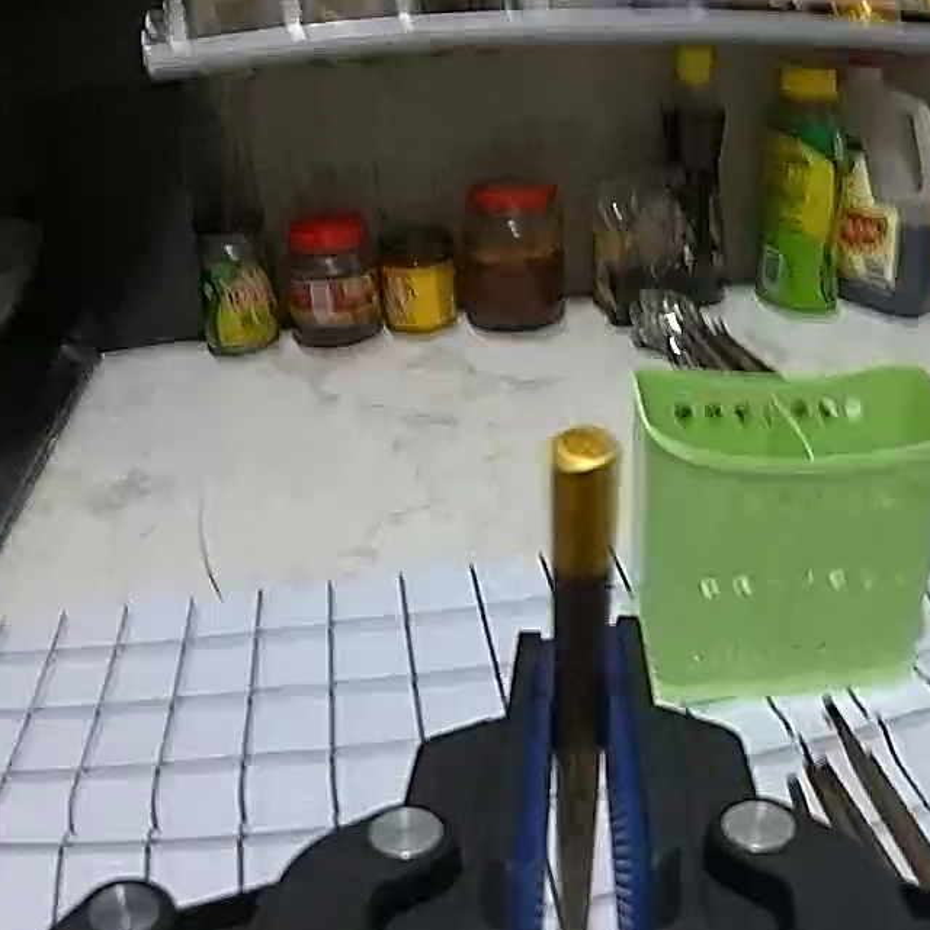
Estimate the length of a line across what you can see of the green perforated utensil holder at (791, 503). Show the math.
Physical span ≈ 14.8 cm
Edge pixels: (799, 378), (804, 691)
Apparent span = √((804 - 799)² + (691 - 378)²) = 313 px
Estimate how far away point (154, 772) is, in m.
0.35
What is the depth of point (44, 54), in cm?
63.7
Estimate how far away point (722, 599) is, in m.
0.37
